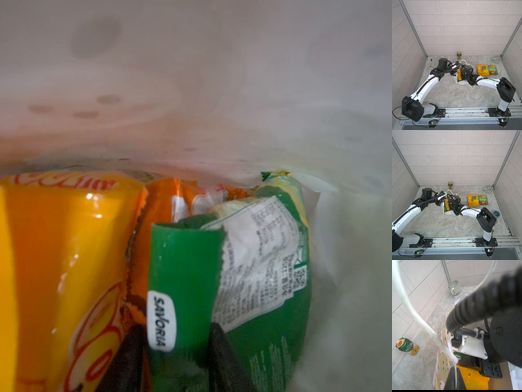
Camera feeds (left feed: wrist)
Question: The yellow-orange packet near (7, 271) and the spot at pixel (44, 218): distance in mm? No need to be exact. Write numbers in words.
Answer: seventeen millimetres

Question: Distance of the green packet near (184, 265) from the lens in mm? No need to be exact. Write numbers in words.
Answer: seventy-five millimetres

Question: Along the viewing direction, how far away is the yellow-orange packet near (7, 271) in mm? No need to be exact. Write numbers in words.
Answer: fifty-eight millimetres

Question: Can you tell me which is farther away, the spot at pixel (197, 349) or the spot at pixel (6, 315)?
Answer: the spot at pixel (197, 349)

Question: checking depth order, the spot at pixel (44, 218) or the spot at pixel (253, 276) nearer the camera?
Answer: the spot at pixel (44, 218)

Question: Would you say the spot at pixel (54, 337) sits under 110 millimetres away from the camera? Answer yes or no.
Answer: yes

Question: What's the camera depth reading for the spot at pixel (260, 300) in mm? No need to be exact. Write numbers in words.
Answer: one hundred eleven millimetres

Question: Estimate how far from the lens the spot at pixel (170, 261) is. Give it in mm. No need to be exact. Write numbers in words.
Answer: seventy-four millimetres

